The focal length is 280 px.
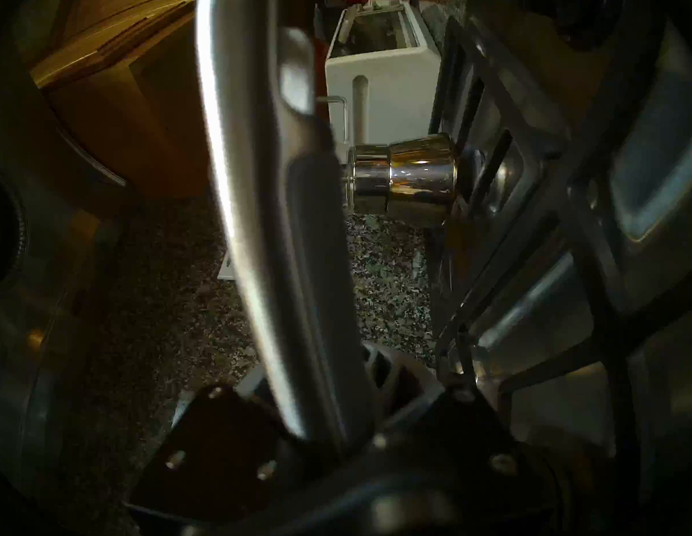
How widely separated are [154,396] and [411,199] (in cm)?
42.4

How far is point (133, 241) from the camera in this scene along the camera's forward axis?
49.8 centimetres

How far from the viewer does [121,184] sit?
507mm

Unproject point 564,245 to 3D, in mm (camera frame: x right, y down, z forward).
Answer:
(104, -11, 123)

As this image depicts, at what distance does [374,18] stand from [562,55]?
595 mm

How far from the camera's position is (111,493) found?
0.277m

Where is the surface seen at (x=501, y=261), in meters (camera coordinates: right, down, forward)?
(0.099, -0.004, 0.172)

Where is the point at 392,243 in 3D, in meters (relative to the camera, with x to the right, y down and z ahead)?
(0.079, -0.041, 0.470)

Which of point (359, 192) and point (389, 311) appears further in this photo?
point (389, 311)

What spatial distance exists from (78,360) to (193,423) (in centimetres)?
51.8

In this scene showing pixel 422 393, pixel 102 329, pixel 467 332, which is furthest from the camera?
pixel 102 329

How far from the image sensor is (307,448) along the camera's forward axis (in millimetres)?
64

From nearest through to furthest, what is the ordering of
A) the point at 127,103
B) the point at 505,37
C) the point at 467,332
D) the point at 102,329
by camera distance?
the point at 505,37 → the point at 467,332 → the point at 127,103 → the point at 102,329

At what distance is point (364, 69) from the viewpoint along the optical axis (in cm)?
40.1

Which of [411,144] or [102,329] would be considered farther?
[102,329]

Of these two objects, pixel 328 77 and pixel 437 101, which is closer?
pixel 437 101

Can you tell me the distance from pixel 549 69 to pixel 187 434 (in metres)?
0.216

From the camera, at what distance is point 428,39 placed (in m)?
0.412

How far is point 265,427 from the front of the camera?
6.6 centimetres

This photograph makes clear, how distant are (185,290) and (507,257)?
1.495 ft

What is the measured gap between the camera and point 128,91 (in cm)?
34.8

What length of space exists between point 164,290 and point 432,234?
432mm

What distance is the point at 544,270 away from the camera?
0.144m
